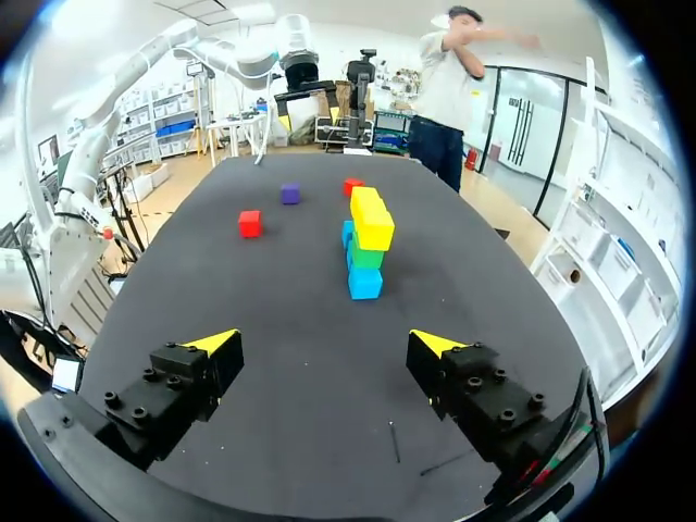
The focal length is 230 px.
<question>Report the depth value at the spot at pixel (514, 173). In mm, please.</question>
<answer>2869 mm</answer>
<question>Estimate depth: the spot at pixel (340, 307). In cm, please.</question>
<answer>25 cm</answer>
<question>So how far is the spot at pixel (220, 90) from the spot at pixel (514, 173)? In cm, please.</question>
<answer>546 cm</answer>
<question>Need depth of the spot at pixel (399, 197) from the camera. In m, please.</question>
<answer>0.48 m</answer>
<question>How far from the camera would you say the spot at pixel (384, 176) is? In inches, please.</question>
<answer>23 in</answer>
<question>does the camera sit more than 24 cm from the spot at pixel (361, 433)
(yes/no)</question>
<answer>no</answer>
